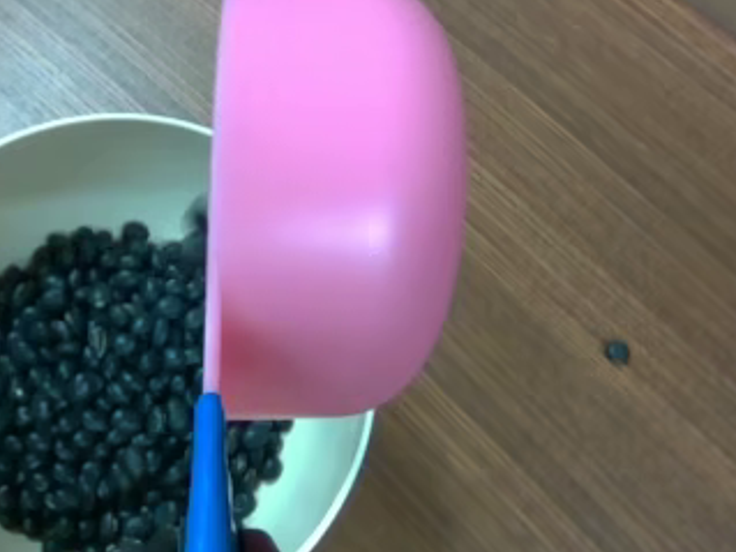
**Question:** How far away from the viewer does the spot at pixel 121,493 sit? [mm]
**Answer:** 252 mm.

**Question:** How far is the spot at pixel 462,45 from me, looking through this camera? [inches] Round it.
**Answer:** 15 in.

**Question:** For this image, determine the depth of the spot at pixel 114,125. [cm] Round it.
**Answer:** 25 cm.

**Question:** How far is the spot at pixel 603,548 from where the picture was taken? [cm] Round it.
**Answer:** 32 cm.

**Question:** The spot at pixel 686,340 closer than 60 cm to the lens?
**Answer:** Yes.

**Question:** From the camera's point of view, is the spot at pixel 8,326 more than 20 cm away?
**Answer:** Yes.

